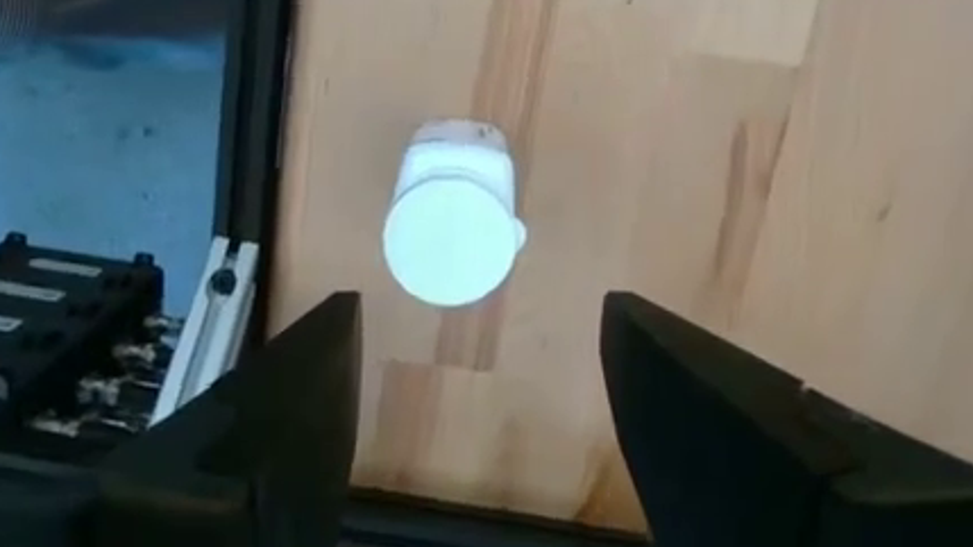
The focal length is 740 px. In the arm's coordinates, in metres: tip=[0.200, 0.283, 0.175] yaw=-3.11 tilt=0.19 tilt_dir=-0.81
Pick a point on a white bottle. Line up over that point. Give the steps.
White bottle: pixel (452, 228)
Where the gripper would land: (515, 163)
Offset right in the picture ~ -0.017 m
Offset up in the picture ~ -0.015 m
Picture right, in the arm's axes = (cos(yaw), sin(yaw)) = (cos(-3.11), sin(-3.11)) = (-1.000, -0.032)
Picture up, in the arm's axes = (-sin(yaw), cos(yaw)) = (0.032, -1.000)
Move = offset right * picture right + offset up * picture up = -0.017 * (-1.000, -0.032) + (-0.015) * (0.032, -1.000) = (0.017, 0.016) m
New position = tip + move = (0.200, 0.283) + (0.017, 0.016) = (0.217, 0.299) m
Distance to move = sqrt(0.017**2 + 0.016**2) = 0.023 m
Lined up to begin with (within 0.02 m)? 0.023 >= 0.02, so no
